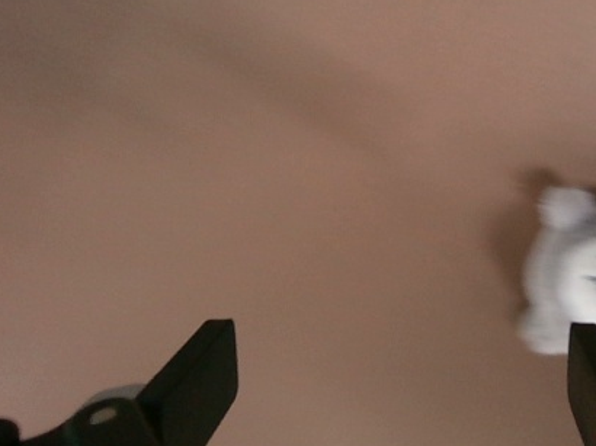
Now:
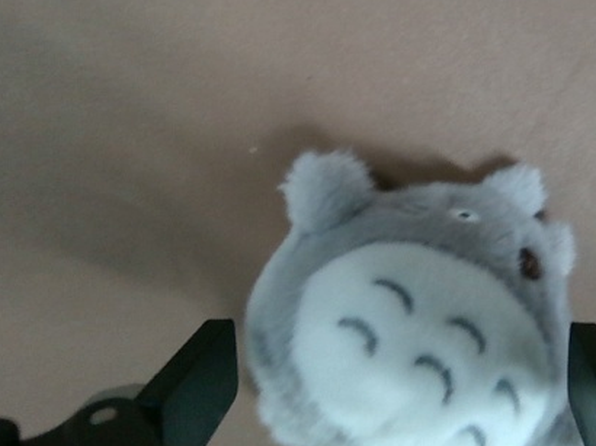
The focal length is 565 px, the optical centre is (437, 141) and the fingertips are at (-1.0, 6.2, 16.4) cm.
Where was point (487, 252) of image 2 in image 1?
out of view
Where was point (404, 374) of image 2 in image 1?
out of view
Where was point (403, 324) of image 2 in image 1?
out of view
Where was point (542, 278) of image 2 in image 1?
out of view
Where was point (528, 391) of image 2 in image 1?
out of view
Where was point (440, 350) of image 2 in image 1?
out of view
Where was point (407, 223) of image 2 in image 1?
out of view
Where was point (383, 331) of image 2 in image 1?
out of view
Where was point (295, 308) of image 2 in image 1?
[558, 270]
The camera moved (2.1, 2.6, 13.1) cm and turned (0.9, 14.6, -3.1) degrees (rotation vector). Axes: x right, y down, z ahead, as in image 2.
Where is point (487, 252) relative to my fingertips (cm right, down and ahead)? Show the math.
Match in image 1: out of view, so can't triangulate
Depth by eye: about 15.9 cm
Right of the camera = (x - centre x) * depth / focal length = (487 - 437) * 15.9 / 565 = 1.4 cm
Down from the camera = (y - centre y) * depth / focal length = (252 - 141) * 15.9 / 565 = 3.1 cm
From the fingertips = (right, down, depth) - fingertips = (1.4, 3.1, 15.9) - (-1.0, 6.2, 16.4) = (2.4, -3.1, -0.5) cm
Between the fingers? no
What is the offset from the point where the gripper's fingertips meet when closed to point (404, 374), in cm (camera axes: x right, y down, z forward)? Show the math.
Match in image 1: out of view, so can't triangulate
Depth by eye: about 14.5 cm
Right of the camera = (x - centre x) * depth / focal length = (404 - 437) * 14.5 / 565 = -0.8 cm
Down from the camera = (y - centre y) * depth / focal length = (374 - 141) * 14.5 / 565 = 6.0 cm
From the fingertips = (right, down, depth) - fingertips = (-0.8, 6.0, 14.5) - (-1.0, 6.2, 16.4) = (0.2, -0.2, -1.9) cm
Between the fingers? yes
